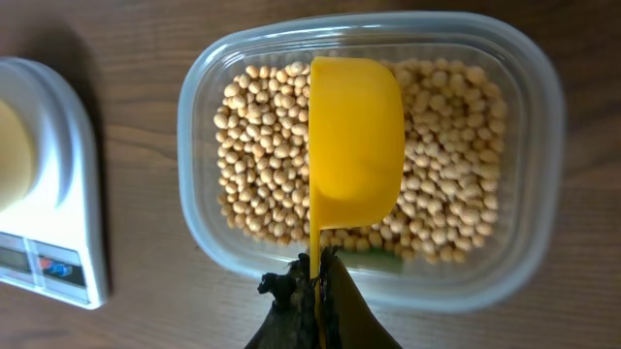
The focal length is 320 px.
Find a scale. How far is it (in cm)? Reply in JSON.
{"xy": [52, 265], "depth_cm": 28.9}
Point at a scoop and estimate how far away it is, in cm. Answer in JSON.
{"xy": [356, 136], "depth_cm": 9.5}
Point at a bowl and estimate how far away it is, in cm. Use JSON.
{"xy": [395, 37], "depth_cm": 12.9}
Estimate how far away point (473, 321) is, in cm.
19.1
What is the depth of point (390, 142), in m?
0.098
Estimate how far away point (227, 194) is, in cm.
17.2
